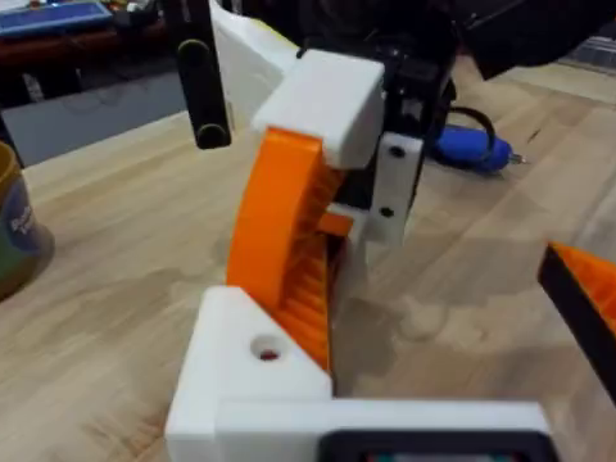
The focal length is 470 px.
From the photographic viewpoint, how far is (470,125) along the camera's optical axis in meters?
0.66

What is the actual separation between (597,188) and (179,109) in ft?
4.50

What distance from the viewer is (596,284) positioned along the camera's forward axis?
0.467 ft

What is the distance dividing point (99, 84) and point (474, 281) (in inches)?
54.43

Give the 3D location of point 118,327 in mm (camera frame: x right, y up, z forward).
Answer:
(-148, -76, 374)

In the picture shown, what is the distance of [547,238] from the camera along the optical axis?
0.46 metres

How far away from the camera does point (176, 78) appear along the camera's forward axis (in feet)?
5.14

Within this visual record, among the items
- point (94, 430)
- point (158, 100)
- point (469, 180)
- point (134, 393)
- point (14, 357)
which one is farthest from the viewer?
point (158, 100)

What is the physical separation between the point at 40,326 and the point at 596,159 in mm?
636

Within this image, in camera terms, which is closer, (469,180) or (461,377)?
(461,377)

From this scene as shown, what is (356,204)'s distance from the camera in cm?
23.8

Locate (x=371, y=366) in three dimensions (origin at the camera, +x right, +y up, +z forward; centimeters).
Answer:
(4.7, -10.0, 34.1)

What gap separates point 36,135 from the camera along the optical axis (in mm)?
1413

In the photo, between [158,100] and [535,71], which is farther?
[158,100]

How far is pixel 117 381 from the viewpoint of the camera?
33.6 centimetres

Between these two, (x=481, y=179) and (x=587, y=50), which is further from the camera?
(x=587, y=50)

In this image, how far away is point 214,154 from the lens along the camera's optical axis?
59.5cm

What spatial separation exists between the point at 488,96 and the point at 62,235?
2.087ft

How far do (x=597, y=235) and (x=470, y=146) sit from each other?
0.540ft

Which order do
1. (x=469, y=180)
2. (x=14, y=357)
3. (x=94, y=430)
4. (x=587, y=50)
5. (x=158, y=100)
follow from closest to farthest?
1. (x=94, y=430)
2. (x=14, y=357)
3. (x=469, y=180)
4. (x=587, y=50)
5. (x=158, y=100)

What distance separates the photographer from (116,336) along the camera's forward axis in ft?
1.21

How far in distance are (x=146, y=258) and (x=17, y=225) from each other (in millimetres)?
104

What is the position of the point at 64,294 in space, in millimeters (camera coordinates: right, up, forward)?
(-205, -54, 405)
